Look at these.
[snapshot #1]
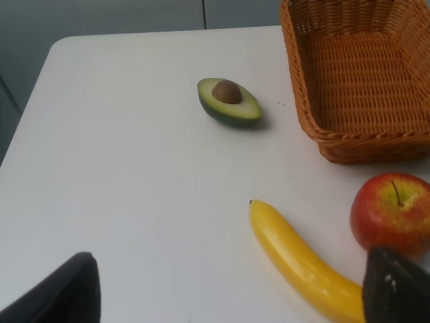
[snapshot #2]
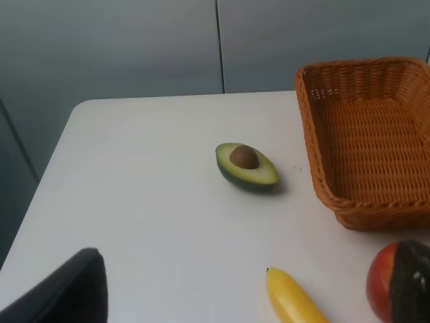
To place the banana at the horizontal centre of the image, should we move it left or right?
left
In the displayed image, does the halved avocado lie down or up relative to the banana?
up
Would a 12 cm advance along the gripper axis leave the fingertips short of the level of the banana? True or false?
true
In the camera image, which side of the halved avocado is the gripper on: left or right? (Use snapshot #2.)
left
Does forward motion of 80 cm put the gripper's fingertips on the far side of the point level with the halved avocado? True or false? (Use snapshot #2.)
true
